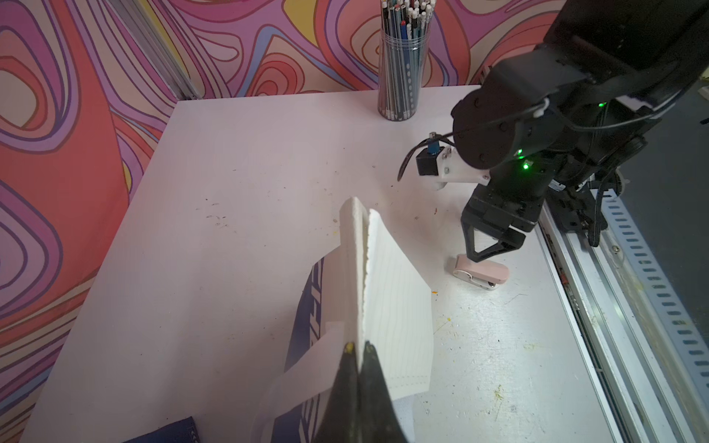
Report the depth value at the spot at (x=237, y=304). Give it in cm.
The depth is 36.7 cm.
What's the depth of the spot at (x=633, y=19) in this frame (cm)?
About 16.1 cm.
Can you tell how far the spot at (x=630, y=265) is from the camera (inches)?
Roughly 14.3 in from the viewpoint.
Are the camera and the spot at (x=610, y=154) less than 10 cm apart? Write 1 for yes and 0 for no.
0
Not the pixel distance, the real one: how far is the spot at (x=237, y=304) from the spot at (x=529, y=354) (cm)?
40.5 cm or so.
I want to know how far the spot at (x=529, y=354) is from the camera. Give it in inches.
Approximately 12.6 in.
